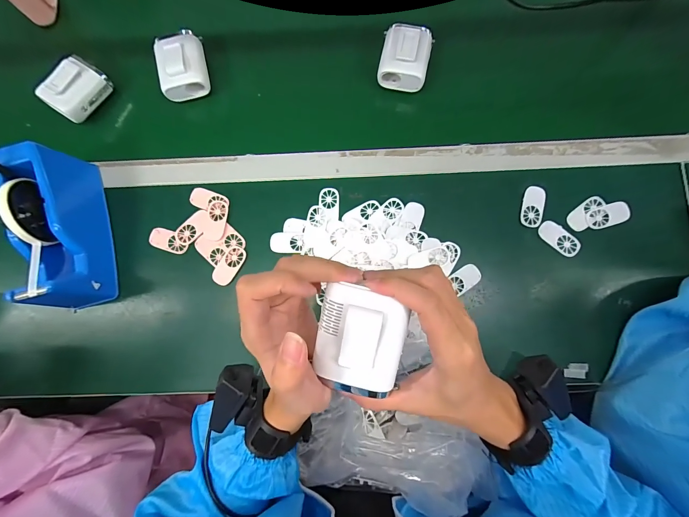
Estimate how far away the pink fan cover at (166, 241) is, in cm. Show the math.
Opposite edges: (149, 235), (188, 247)
Actual size ~ 5.9 cm
Size in pixels = sqrt((188 - 149)**2 + (247 - 235)**2) = 41 px
Focal length ~ 320 px
Depth = focal length * actual size / size in pixels = 320 * 5.9 / 41 = 46.0 cm
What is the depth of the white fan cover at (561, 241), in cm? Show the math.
Opposite edges: (540, 224), (577, 253)
Actual size ~ 6.4 cm
Size in pixels = sqrt((577 - 540)**2 + (253 - 224)**2) = 47 px
Depth = focal length * actual size / size in pixels = 320 * 6.4 / 47 = 43.6 cm
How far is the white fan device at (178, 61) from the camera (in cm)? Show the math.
Opposite edges: (180, 30), (193, 99)
Actual size ~ 10.3 cm
Size in pixels = sqrt((193 - 180)**2 + (99 - 30)**2) = 70 px
Depth = focal length * actual size / size in pixels = 320 * 10.3 / 70 = 47.1 cm
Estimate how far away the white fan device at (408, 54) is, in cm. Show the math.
Opposite edges: (412, 24), (399, 91)
Actual size ~ 9.8 cm
Size in pixels = sqrt((412 - 399)**2 + (91 - 24)**2) = 68 px
Depth = focal length * actual size / size in pixels = 320 * 9.8 / 68 = 46.1 cm
